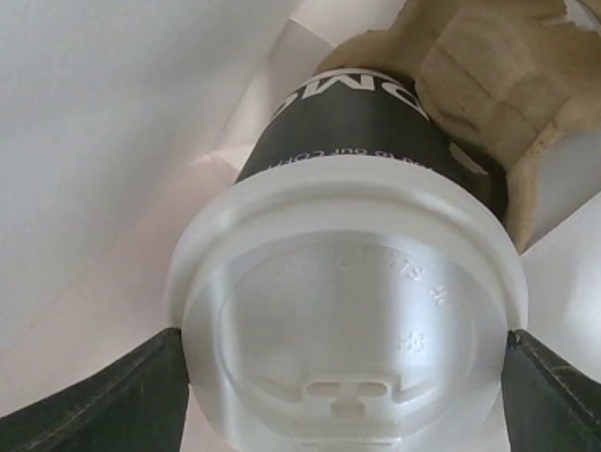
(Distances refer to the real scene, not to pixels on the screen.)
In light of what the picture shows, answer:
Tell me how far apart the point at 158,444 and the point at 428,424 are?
0.064 m

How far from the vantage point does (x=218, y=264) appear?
140 millimetres

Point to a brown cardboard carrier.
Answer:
(562,19)

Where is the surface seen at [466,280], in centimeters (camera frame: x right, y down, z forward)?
(3.7, 1.2, 13.4)

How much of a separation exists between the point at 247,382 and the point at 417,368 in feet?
0.134

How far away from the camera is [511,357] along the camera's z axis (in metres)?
0.131

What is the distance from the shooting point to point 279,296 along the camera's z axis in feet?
0.464

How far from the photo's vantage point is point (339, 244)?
0.134 metres

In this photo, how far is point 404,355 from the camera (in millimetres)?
143

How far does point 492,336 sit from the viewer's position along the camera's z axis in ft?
0.452

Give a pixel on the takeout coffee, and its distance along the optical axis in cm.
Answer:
[347, 338], 14.3 cm

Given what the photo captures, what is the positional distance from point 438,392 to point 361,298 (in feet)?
0.100

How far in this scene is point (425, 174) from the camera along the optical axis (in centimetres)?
13.6

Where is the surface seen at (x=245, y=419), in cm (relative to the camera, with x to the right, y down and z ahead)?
(-1.3, 4.7, 15.1)

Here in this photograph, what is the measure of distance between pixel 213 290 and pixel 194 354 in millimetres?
17

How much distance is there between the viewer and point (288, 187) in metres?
0.135
